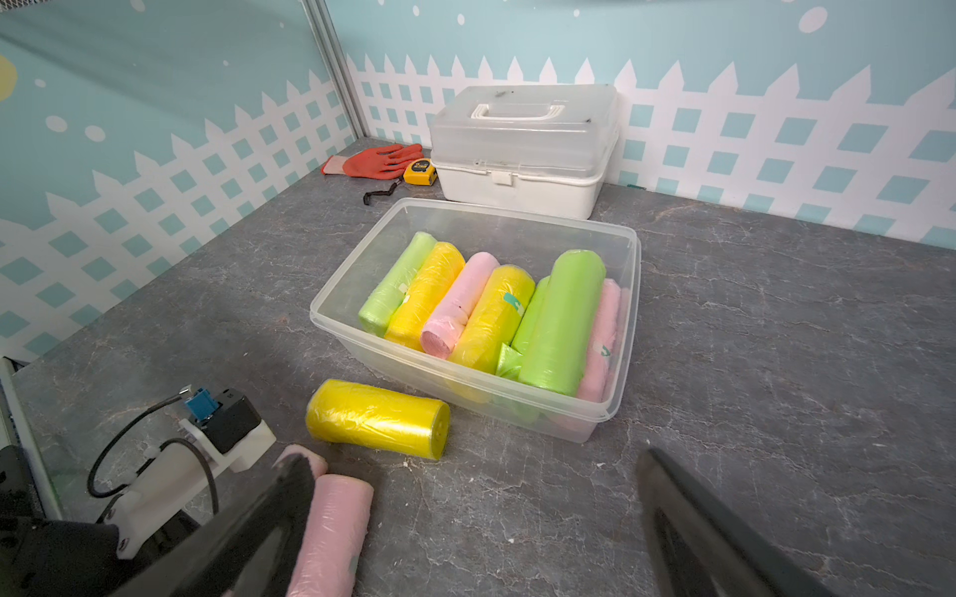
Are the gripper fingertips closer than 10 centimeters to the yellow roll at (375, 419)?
no
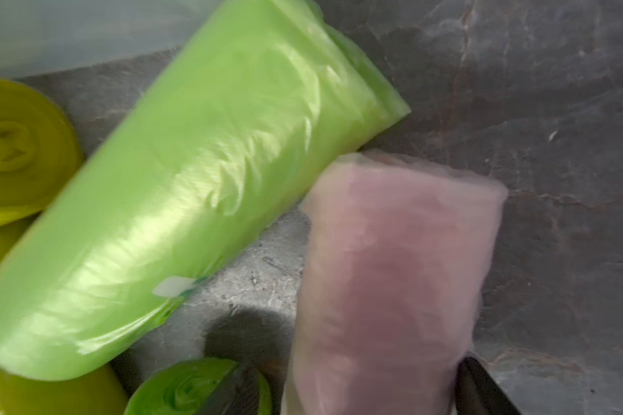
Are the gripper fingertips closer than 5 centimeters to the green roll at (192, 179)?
no
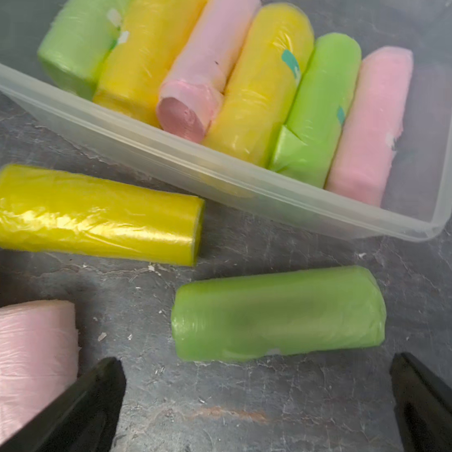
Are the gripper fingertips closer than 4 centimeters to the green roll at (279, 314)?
no
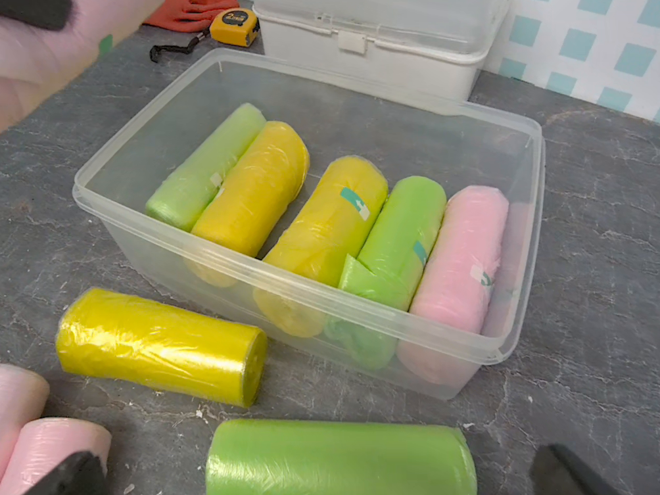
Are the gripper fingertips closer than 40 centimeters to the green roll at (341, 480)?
yes
